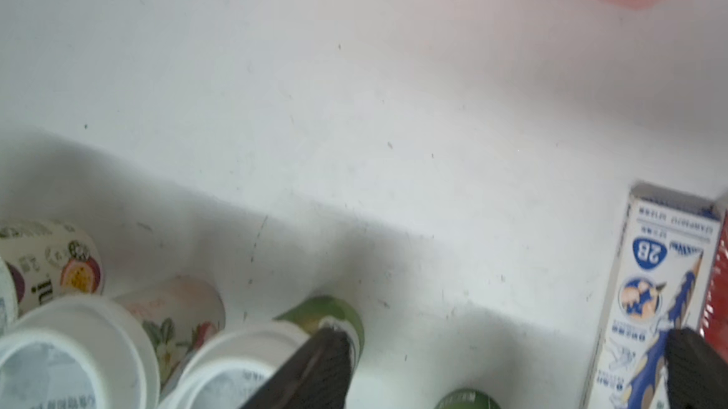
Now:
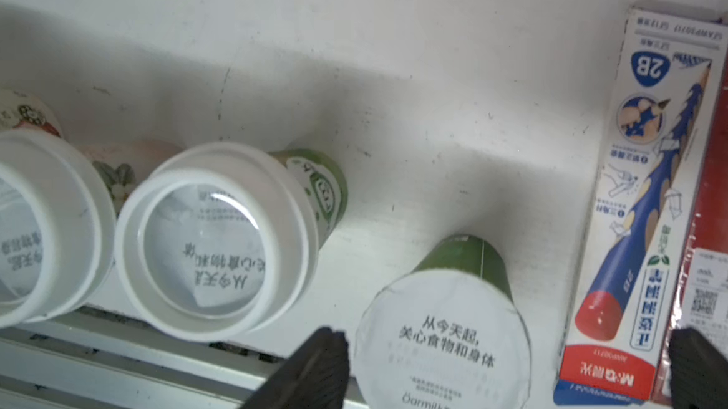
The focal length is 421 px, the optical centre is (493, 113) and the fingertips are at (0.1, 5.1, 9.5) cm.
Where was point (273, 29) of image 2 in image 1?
[311, 184]
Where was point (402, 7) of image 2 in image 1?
[430, 173]
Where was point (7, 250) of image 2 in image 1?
out of view
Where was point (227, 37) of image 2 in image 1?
[269, 188]
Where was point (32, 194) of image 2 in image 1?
[92, 368]
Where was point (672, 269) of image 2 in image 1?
out of view
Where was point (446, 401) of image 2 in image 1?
out of view
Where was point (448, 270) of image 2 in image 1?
out of view
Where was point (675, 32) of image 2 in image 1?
[672, 223]
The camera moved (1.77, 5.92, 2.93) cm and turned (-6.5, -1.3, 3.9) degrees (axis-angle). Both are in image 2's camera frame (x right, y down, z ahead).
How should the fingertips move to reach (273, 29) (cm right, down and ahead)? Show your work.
Same point in image 1: (311, 184)
Lens distortion: small, but non-square pixels can throw off triangulation
Depth ≈ 22.3 cm
Right of the camera ≈ -11.7 cm
Down from the camera ≈ -4.2 cm
Offset = (right, down, depth) - fingertips = (-11.7, -4.2, 22.3) - (0.1, 5.1, 9.5) = (-11.8, -9.3, 12.8) cm
Would the fingertips close on that exact spot? no
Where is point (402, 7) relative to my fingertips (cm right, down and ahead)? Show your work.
Same point in image 1: (430, 173)
Lens distortion: small, but non-square pixels can throw off triangulation
Depth ≈ 22.0 cm
Right of the camera ≈ -4.8 cm
Down from the camera ≈ -5.2 cm
Offset = (right, down, depth) - fingertips = (-4.8, -5.2, 22.0) - (0.1, 5.1, 9.5) = (-4.9, -10.3, 12.5) cm
Would the fingertips close on that exact spot? no
